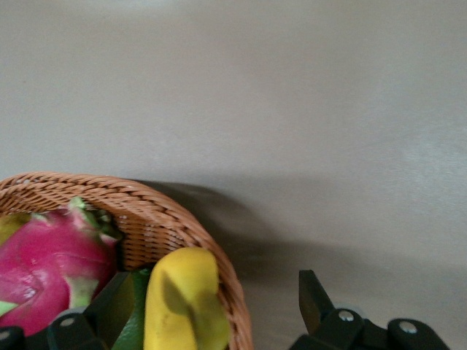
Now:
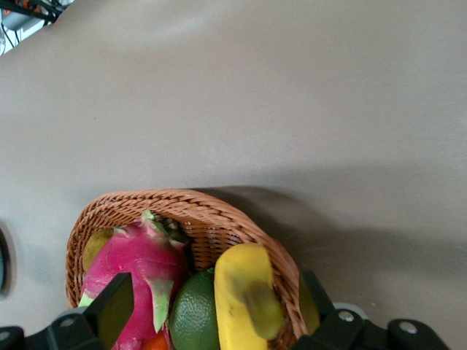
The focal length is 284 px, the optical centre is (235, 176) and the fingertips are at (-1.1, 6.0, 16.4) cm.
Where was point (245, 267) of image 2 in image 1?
[191, 274]
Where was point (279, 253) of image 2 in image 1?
[224, 260]
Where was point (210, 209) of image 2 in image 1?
[154, 205]
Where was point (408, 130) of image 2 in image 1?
[359, 153]
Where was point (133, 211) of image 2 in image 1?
[59, 196]
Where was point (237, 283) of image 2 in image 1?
[180, 291]
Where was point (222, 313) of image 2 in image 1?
[153, 321]
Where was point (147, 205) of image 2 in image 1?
[78, 191]
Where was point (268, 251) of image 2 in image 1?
[215, 258]
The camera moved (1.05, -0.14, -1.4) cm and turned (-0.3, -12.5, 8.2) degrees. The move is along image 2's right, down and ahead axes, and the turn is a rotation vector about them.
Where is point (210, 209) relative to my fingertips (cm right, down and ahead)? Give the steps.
Match in image 1: (154, 205)
Lens distortion: small
Without the rotation = (154, 205) rotated by (0.3, 12.5, -8.2) degrees = (222, 209)
Parallax in x = 222 - 210 = 12 px
Pixels from centre = 222 - 235 = -13 px
Depth = (focal length × move right - pixels from centre × move ahead) / parallax = (284 × 1.05 - (-13) × (-1.4)) / 12 = (298.2 - 18.2) / 12 = 280 / 12 = 23.3 cm
Right of the camera = (x - centre x) × depth / focal length = (210 - 235) × 23.3 / 284 = -2.1 cm
Down from the camera = (y - centre y) × depth / focal length = (209 - 176) × 23.3 / 284 = 2.7 cm
From the fingertips = (right, down, depth) - fingertips = (-2.1, 2.7, 23.3) - (-1.1, 6.0, 16.4) = (-1.0, -3.3, 6.9) cm
Would the fingertips close on that exact spot? no
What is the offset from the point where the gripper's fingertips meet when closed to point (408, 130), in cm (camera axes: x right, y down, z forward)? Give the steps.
Match in image 1: (359, 153)
Lens distortion: small
Without the rotation = (359, 153) rotated by (0.3, 12.5, -8.2) degrees = (436, 124)
Parallax in x = 436 - 408 = 28 px
Pixels from centre = 436 - 235 = 201 px
Depth = (focal length × move right - pixels from centre × move ahead) / parallax = (284 × 1.05 - 201 × (-1.4)) / 28 = (298.2 - (-281.4)) / 28 = 579.6 / 28 = 20.7 cm
Right of the camera ≈ 12.8 cm
Down from the camera ≈ -3.4 cm
From the fingertips = (right, down, depth) - fingertips = (12.8, -3.4, 20.7) - (-1.1, 6.0, 16.4) = (13.9, -9.4, 4.3) cm
Would the fingertips close on that exact spot? no
